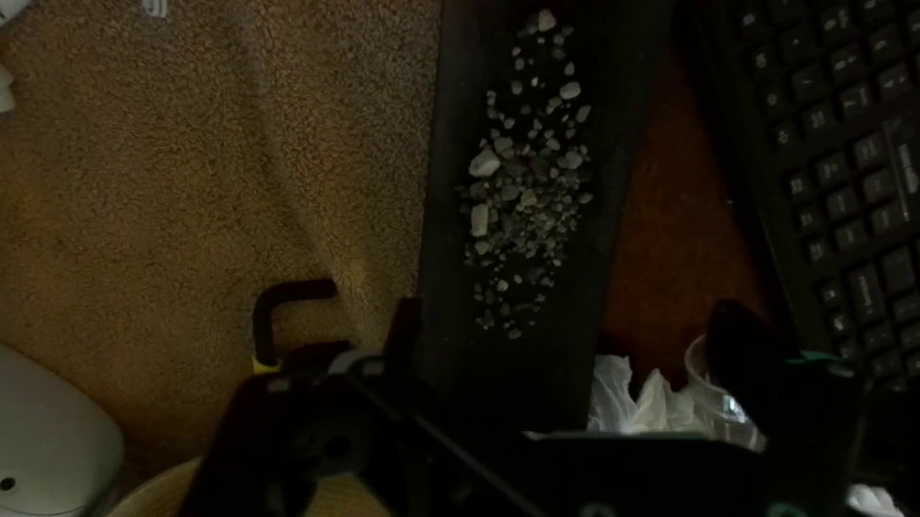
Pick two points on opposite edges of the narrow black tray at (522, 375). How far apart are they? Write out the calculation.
Real size ≈ 9.9 cm
Edges: (426, 199), (620, 216)
Size in the image = √((620 − 426)² + (216 − 199)²) = 195 px
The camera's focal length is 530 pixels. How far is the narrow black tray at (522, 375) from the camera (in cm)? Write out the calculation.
Depth = focal length × real size / size in the image = 530 × 9.9 / 195 = 26.9 cm
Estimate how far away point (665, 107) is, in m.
0.27
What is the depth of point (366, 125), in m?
0.27
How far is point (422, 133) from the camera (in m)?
0.27
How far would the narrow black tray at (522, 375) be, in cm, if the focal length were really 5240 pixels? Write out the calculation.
Depth = focal length × real size / size in the image = 5240 × 9.9 / 195 = 266.0 cm
